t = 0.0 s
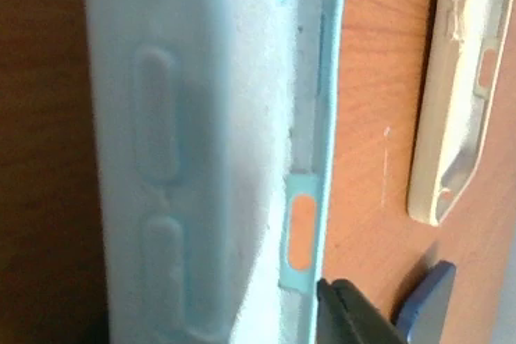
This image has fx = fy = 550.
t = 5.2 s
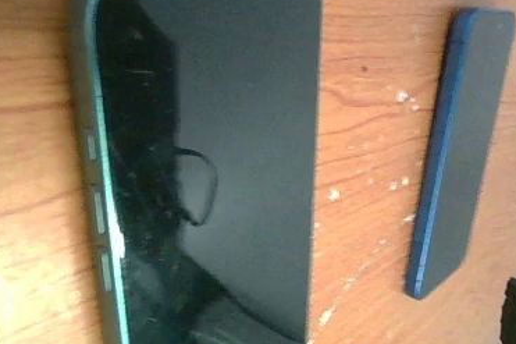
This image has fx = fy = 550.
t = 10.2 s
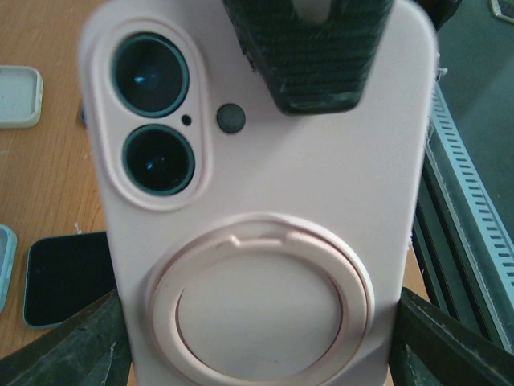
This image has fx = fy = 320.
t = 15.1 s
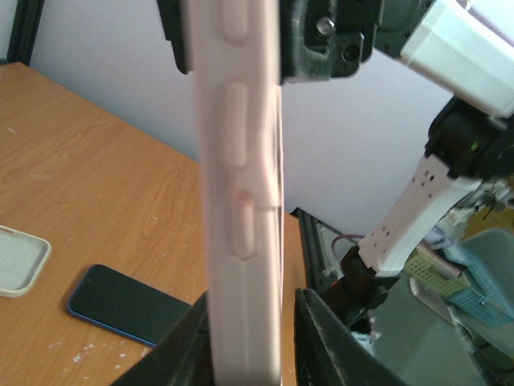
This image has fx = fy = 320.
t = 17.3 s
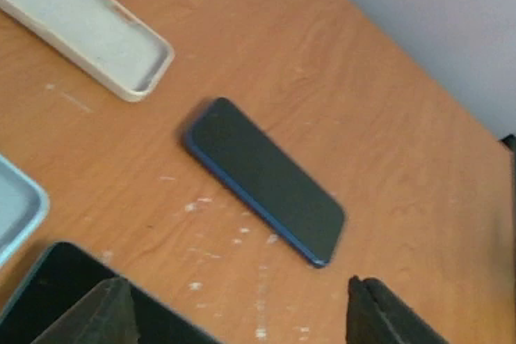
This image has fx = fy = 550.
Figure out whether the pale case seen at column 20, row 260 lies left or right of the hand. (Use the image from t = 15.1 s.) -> Left.
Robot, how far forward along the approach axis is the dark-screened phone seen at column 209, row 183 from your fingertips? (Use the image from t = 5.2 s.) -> Approx. 3.6 cm.
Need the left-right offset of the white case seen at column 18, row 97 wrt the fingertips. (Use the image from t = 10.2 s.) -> Left by 24.9 cm.
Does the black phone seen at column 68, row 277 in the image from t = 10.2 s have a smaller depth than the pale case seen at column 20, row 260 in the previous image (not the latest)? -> Yes.
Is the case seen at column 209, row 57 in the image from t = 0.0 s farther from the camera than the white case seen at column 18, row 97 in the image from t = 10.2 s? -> No.
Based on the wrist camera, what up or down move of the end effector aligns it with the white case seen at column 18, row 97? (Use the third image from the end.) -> Up by 2.7 cm.
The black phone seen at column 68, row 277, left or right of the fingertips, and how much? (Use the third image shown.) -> Left by 15.1 cm.
